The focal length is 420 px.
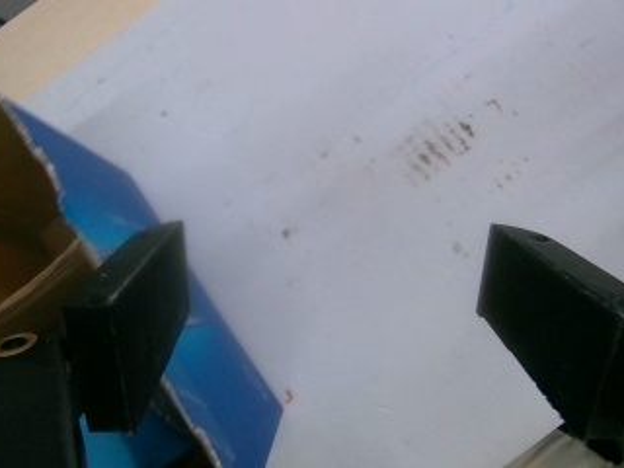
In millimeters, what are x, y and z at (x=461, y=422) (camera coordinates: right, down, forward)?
(121, 153, 347)

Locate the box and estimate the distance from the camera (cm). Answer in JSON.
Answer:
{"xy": [221, 390], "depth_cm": 25.2}

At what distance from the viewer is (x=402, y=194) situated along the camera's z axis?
36.5 centimetres

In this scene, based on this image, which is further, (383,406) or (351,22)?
(351,22)

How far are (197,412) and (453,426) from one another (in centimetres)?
23.2

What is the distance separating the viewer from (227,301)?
1.173 ft

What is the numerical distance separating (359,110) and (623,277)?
0.259m

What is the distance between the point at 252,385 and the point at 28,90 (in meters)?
0.351

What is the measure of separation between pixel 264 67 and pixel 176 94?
0.083 meters

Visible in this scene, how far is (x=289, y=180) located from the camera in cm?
36.7

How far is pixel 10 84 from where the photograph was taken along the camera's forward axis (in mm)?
397

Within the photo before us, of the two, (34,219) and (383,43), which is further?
(383,43)

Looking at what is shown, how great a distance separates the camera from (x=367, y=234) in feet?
1.188

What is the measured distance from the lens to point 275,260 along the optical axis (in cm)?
36.0

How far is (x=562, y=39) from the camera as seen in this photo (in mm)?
376

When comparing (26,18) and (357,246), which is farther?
(26,18)

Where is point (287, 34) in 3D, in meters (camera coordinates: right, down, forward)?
(-0.022, -0.180, 0.380)

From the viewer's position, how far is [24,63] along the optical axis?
1.312ft
